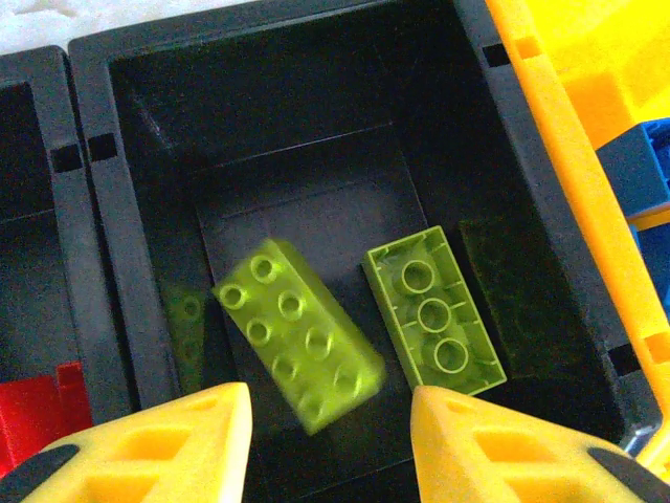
Input: What left-right shift would put the TCP in line with the red brick at (38, 410)? Round it.
Output: 10cm left
Input: fingers to the lime brick at (300, 334) how far
Round it.
Output: 5cm
Input: How far back from the lens is the red brick at (38, 410)? Round it.
Output: 13cm
Input: Up or down relative to the camera picture to get the arm pointing at the red brick at (38, 410)?
Output: Down
